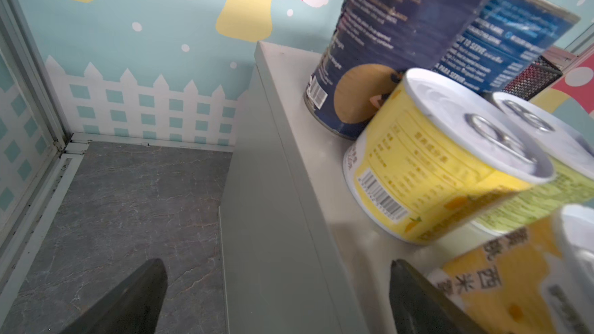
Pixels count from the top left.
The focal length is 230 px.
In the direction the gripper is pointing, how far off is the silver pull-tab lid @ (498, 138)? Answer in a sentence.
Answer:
Moving straight along its axis, the tool tip reaches the level of the silver pull-tab lid @ (498, 138) after 3.5 centimeters.
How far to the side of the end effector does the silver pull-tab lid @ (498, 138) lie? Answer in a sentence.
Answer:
The side-to-side move that centers the gripper on the silver pull-tab lid @ (498, 138) is 10.8 centimeters to the right.
